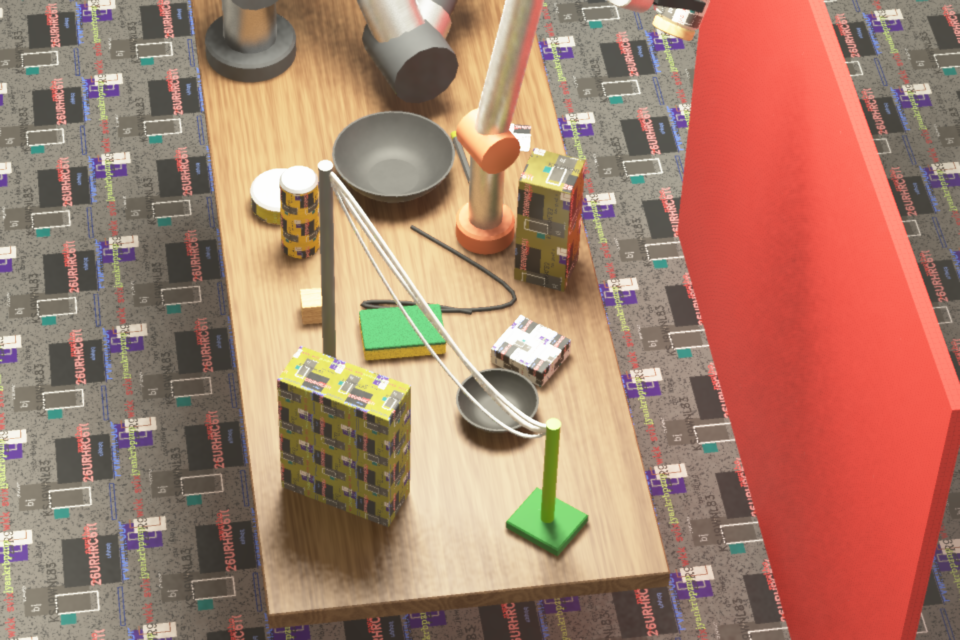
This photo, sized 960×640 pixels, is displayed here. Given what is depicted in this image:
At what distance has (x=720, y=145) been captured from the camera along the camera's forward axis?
14.930 feet

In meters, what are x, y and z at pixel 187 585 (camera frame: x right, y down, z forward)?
(-0.457, 0.415, 4.420)

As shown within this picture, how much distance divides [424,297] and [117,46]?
1599 mm

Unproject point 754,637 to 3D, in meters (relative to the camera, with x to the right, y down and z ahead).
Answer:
(0.425, 0.492, 4.379)

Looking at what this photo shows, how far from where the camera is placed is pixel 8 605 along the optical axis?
438.5 centimetres

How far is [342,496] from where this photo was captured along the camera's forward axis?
359.1 cm

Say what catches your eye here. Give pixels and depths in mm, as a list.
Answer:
- block (311, 306): 3806 mm
- bowl (393, 155): 4051 mm

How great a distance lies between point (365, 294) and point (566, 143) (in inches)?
52.08

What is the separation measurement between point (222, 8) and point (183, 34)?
46.75 inches

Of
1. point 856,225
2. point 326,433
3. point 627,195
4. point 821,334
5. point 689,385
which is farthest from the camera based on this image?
point 627,195

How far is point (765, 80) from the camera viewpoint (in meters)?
4.19

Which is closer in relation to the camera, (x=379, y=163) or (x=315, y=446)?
(x=315, y=446)

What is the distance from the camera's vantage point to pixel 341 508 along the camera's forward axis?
11.842 ft

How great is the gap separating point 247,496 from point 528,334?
0.91m

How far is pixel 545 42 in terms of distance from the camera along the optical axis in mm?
5309

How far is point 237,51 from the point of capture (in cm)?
414.9

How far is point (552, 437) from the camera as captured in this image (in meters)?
3.46

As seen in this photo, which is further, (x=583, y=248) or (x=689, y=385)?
(x=689, y=385)
